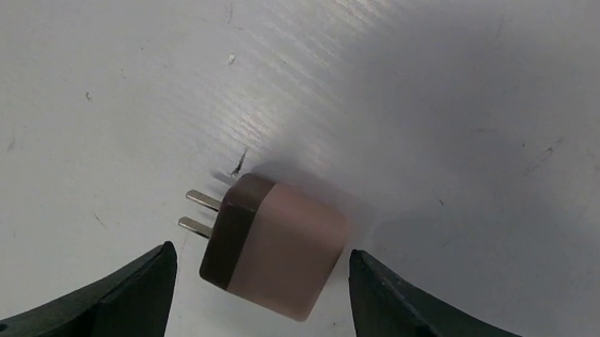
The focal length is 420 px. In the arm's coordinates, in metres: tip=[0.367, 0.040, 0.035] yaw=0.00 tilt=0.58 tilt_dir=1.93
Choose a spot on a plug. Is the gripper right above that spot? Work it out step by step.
Plug: at (278, 241)
Where the gripper would land: (261, 257)
Error right in the image ≈ 0.006 m
Error up in the image ≈ 0.008 m
Image right, in the arm's axes = (cos(yaw), sin(yaw)) = (cos(0.00), sin(0.00)) = (1.000, 0.000)
Image up, in the arm's axes = (-sin(yaw), cos(yaw)) = (0.000, 1.000)
Move = error right × image right + error up × image up = 0.006 × (1.000, 0.000) + 0.008 × (0.000, 1.000) = (0.006, 0.008) m
Target = tip + move = (0.367, 0.040) + (0.006, 0.008) = (0.373, 0.048) m
Length of the move = √(0.006² + 0.008²) = 0.010 m
Lined up (within 0.02 m)? 0.010 < 0.02, so yes
